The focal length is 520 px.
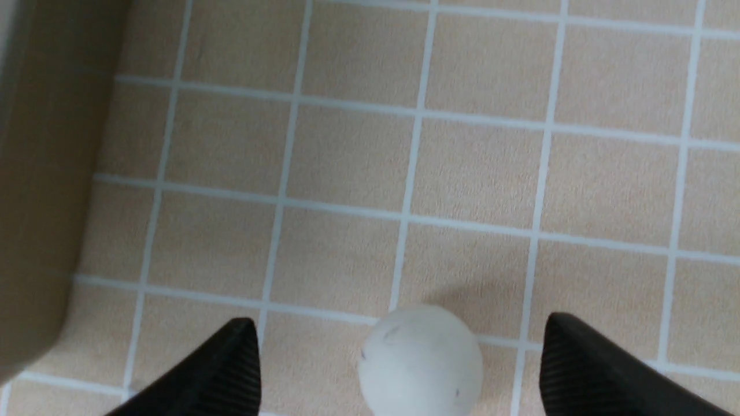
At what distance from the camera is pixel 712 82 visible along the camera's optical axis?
188mm

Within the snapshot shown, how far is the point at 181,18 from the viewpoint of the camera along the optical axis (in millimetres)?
205

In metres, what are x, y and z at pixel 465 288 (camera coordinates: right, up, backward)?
(0.031, -0.026, -0.190)

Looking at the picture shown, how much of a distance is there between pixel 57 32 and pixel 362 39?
99 millimetres

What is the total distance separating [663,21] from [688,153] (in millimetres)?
49

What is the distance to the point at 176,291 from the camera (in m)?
0.198

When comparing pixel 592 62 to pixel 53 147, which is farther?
pixel 592 62

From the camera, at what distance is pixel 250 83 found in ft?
0.660

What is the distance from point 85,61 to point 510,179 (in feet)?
0.497

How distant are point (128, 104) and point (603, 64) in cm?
18.0

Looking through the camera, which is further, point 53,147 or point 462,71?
point 462,71

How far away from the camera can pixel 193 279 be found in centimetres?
19.8

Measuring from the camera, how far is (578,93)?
0.191 metres

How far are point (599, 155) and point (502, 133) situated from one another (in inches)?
1.39

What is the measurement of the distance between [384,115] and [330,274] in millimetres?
63

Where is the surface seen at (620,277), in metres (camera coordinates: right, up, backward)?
(0.084, -0.021, -0.186)

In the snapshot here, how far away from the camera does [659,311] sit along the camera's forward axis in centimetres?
18.4

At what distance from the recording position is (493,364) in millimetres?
188

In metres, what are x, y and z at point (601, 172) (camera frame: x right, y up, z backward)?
(0.079, 0.016, -0.189)

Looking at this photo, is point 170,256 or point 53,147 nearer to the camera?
point 53,147

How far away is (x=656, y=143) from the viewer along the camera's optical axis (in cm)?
18.8
